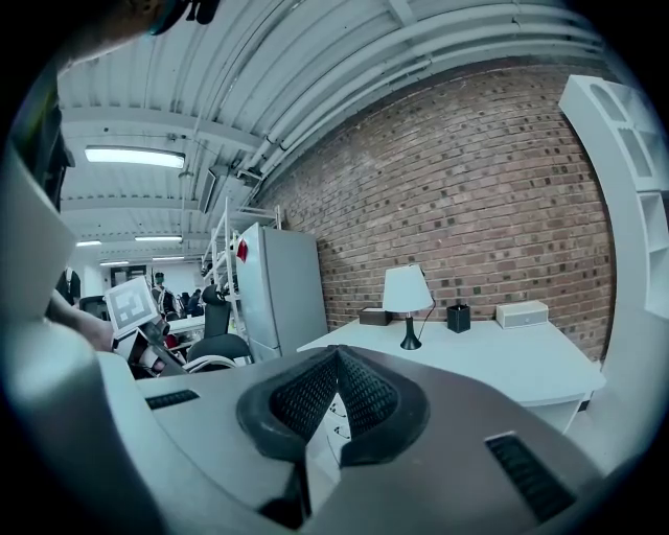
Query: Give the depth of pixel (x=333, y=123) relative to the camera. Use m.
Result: 1.20 m.
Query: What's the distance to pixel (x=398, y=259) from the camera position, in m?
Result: 1.00 m.
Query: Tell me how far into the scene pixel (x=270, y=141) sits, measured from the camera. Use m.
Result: 1.23 m.
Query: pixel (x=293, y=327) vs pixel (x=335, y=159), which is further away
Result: Pixel (x=335, y=159).
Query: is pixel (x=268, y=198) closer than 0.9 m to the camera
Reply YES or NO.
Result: NO.
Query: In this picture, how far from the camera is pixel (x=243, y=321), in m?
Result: 1.31 m.
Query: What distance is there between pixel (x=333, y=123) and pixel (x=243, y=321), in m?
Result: 2.08 m.
